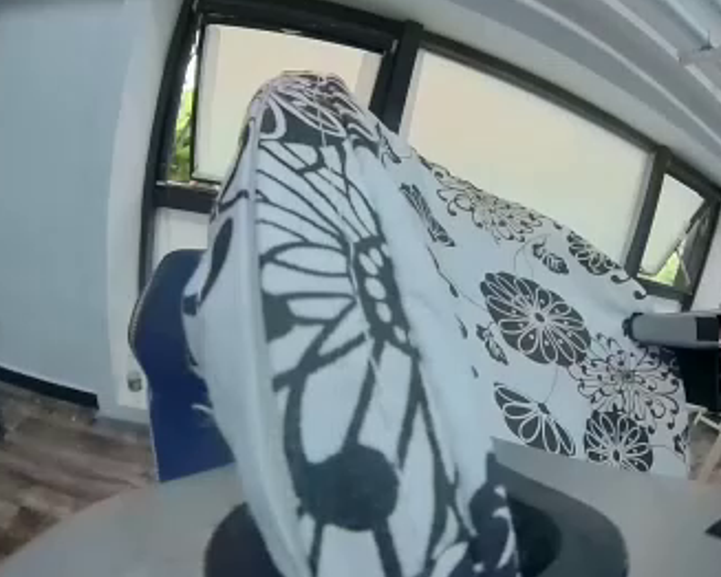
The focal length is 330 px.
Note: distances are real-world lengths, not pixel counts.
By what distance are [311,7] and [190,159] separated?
0.874 m

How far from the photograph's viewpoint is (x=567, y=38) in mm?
952

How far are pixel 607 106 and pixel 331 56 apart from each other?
1.379m

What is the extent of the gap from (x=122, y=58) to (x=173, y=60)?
0.279m

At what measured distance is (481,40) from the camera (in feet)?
3.600

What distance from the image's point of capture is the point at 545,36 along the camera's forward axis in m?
0.944

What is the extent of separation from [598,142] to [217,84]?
1.947 meters

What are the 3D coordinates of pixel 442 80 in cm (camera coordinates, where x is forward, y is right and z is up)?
(125.8, 34.1, 90.7)

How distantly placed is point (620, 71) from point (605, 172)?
632mm

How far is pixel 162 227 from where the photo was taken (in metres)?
1.310

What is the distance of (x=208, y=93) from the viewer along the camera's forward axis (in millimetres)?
1289

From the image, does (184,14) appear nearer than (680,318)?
No

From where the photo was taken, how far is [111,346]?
1100 mm

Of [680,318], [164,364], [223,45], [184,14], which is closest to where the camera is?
[680,318]

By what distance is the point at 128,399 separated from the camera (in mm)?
1178

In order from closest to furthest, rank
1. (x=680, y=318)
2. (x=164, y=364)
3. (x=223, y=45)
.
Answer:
(x=680, y=318), (x=164, y=364), (x=223, y=45)

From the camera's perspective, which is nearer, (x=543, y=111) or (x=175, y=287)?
(x=175, y=287)

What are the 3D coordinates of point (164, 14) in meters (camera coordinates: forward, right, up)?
(0.881, -0.720, 0.947)

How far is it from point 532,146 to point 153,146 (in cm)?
168.1

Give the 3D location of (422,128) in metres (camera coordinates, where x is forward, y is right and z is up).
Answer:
(1.324, 0.259, 0.693)

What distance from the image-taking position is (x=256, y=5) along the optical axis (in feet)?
3.338

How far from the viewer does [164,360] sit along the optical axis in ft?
2.591
